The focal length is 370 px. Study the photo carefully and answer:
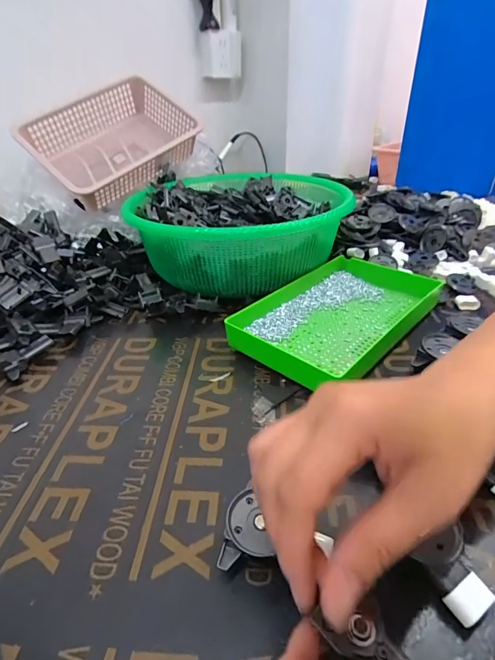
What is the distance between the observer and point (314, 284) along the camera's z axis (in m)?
0.518

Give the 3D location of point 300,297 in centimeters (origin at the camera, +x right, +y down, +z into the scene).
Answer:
(7.0, -4.3, 48.6)

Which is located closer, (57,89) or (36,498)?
(36,498)

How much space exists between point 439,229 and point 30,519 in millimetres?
663

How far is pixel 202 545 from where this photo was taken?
242 mm

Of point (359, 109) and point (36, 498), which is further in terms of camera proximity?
point (359, 109)

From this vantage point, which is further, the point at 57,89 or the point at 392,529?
the point at 57,89

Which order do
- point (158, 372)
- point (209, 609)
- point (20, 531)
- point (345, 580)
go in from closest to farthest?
point (345, 580), point (209, 609), point (20, 531), point (158, 372)

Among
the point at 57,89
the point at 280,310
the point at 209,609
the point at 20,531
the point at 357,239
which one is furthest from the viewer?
the point at 57,89

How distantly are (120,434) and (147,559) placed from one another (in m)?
0.116

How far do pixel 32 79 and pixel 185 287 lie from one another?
4.496ft

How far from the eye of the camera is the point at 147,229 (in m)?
0.452

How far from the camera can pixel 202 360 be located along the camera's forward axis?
41.0cm

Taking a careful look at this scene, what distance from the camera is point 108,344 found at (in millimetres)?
443

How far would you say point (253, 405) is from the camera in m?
0.346

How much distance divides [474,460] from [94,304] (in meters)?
0.457

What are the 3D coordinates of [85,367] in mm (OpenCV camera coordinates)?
(-178, 42, 405)

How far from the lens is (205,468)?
0.959 feet

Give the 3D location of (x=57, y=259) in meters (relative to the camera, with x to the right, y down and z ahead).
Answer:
(-0.259, -0.097, 0.503)

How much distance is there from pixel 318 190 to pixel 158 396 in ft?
1.492

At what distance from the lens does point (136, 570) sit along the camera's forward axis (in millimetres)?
232

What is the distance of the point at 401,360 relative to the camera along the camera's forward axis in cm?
39.8

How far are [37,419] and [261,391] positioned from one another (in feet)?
0.696
